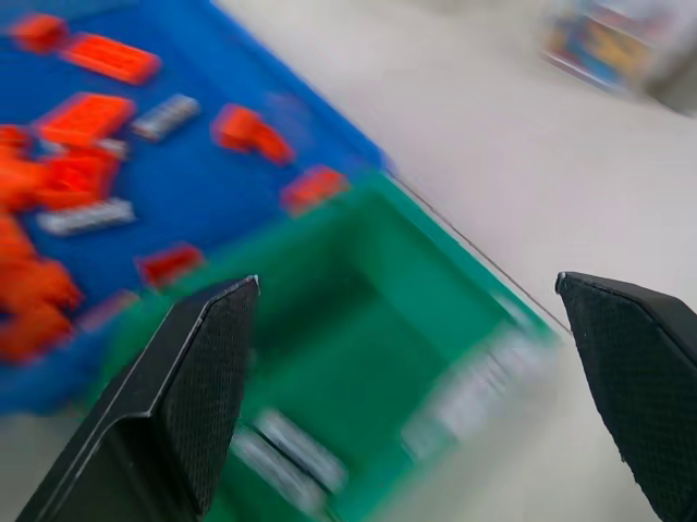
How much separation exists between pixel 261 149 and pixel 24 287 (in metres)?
0.17

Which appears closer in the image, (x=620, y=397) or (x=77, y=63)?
(x=620, y=397)

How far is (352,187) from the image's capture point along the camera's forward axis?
0.22 metres

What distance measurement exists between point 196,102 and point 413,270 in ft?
0.73

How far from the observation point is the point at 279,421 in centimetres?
20.5

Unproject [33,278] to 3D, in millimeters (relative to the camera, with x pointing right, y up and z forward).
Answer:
(-164, -10, 225)

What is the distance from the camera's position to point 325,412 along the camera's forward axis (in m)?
0.21

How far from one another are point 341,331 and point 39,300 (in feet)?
0.52

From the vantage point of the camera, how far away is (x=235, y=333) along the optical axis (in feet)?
0.28

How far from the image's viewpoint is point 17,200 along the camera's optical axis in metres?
0.25

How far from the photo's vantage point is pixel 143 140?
30.3cm

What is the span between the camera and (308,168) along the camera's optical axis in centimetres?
30.6

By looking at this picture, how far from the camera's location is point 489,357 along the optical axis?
0.615 ft

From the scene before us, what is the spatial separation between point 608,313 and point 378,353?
0.16 meters

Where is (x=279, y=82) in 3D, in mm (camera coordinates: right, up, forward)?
(-45, 127, 304)

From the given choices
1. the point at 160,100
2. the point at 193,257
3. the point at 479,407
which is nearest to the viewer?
the point at 479,407

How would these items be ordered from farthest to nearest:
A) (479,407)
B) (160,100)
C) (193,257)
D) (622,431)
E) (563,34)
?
(563,34) → (160,100) → (193,257) → (479,407) → (622,431)

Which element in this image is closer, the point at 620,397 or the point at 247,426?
the point at 620,397

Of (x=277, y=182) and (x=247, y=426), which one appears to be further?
(x=277, y=182)

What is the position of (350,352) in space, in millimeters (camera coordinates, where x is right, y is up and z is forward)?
(4, -50, 235)

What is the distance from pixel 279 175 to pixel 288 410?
16.2cm

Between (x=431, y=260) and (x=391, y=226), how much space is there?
2.8cm

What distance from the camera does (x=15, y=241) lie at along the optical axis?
23.8 cm
